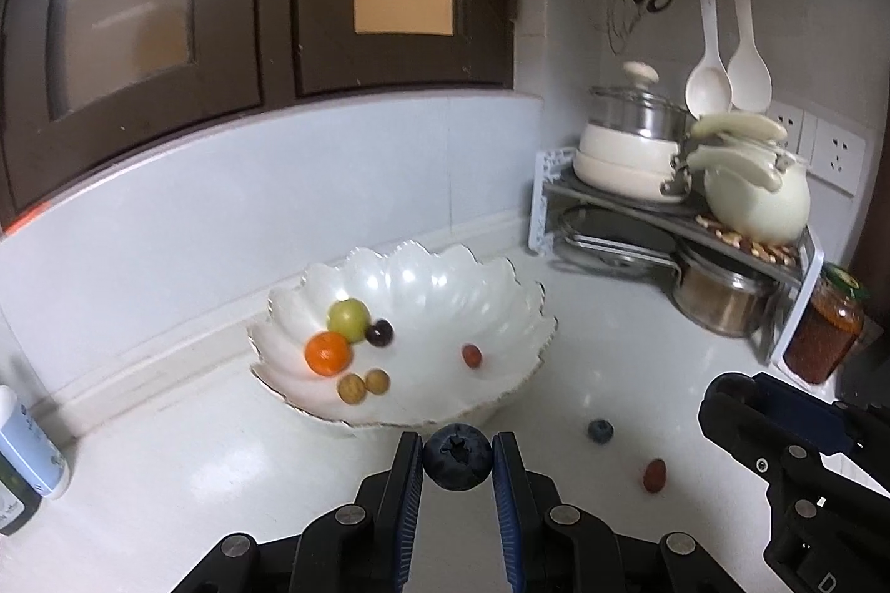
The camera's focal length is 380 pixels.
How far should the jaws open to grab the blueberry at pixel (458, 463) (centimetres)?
2.2 centimetres
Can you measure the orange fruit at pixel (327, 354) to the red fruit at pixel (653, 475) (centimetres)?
30.9 centimetres
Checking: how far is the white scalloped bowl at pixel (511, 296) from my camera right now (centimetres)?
40.4 centimetres
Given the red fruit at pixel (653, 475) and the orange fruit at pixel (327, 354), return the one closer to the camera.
the red fruit
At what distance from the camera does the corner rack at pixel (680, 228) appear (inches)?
15.4 inches
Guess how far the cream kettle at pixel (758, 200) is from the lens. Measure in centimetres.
32.1 centimetres
